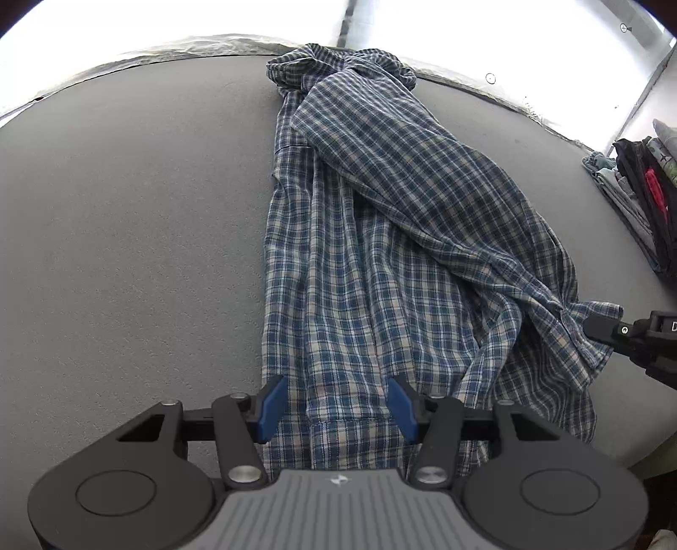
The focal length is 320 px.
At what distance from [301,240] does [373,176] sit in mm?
77

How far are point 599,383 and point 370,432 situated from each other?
0.803 feet

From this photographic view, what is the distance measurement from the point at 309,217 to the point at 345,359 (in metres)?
0.11

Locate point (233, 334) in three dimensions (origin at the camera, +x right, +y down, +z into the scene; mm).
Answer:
(-61, 16, 180)

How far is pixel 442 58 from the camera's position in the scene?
46.2cm

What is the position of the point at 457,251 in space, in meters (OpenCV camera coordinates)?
(0.088, -0.041, 0.214)

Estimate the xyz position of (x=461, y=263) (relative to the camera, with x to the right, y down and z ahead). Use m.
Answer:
(0.091, -0.032, 0.215)

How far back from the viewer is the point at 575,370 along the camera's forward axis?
0.536ft

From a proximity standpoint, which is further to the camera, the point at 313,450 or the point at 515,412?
the point at 313,450

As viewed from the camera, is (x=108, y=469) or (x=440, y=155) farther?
(x=440, y=155)

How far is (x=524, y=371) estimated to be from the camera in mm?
187

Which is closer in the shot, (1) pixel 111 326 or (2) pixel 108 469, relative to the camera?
(2) pixel 108 469

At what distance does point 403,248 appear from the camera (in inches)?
8.87

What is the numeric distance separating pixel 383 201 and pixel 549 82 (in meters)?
0.69

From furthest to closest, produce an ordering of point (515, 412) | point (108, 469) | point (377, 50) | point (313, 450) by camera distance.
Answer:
point (377, 50), point (313, 450), point (515, 412), point (108, 469)

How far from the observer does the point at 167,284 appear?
0.19 meters

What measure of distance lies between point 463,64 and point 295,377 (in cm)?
68.7

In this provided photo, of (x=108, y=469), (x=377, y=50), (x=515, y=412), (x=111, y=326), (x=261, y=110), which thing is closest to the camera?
(x=108, y=469)

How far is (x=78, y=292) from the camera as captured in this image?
6.62 inches

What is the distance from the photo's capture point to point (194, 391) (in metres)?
0.16

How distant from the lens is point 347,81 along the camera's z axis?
0.25 m

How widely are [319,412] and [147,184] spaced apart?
23.5 centimetres

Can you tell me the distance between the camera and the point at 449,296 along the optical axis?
210mm
